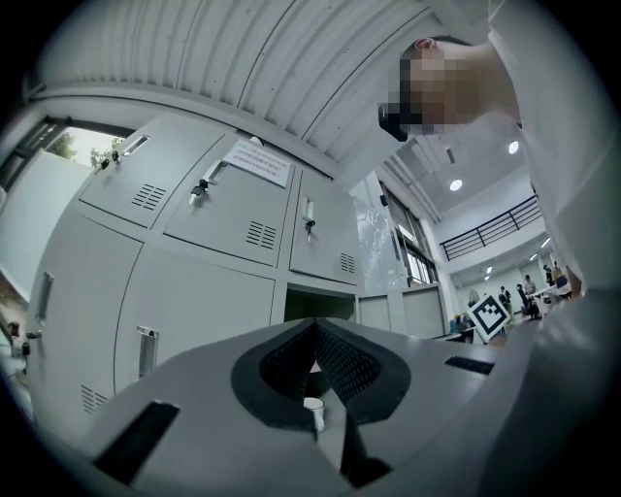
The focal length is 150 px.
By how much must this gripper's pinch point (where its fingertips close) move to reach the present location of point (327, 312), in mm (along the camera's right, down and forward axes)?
(61, 228, 499)

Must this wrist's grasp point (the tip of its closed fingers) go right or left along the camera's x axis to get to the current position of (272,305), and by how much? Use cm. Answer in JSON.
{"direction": "left", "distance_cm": 9.4}

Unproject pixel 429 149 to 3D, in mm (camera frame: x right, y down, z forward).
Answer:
(3184, -2661, 2886)

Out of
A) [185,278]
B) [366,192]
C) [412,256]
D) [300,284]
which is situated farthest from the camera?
[412,256]

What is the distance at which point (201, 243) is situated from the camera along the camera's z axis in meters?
0.260

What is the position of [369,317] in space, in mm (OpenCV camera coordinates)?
(175, 214, 406)

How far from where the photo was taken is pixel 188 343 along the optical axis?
0.598 ft

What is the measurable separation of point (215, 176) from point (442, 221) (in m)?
6.715

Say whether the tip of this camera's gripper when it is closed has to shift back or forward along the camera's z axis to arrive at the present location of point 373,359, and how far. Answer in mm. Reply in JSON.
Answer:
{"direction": "back", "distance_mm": 54}

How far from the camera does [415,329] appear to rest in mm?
317

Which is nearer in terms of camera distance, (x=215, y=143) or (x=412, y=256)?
(x=215, y=143)

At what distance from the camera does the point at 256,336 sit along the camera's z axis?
7.8cm

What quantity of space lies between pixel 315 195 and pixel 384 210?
201.8 centimetres

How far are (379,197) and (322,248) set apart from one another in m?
2.301

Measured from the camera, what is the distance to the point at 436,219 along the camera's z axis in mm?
4622

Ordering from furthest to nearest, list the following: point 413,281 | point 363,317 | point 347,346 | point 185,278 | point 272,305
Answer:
1. point 413,281
2. point 363,317
3. point 272,305
4. point 185,278
5. point 347,346

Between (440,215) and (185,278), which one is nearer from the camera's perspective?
(185,278)

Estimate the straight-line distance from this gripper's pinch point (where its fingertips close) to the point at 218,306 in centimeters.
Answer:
23.1

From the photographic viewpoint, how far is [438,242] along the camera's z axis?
14.233 feet

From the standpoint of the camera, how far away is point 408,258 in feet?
8.536

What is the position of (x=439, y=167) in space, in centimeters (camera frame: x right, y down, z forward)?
(380.4, -241.4, 322.7)

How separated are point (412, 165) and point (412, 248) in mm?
2506

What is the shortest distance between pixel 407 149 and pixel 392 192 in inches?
51.78

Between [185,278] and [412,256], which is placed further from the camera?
[412,256]

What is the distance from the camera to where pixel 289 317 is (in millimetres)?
687

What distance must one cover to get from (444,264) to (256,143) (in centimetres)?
544.7

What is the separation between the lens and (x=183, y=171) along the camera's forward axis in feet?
0.914
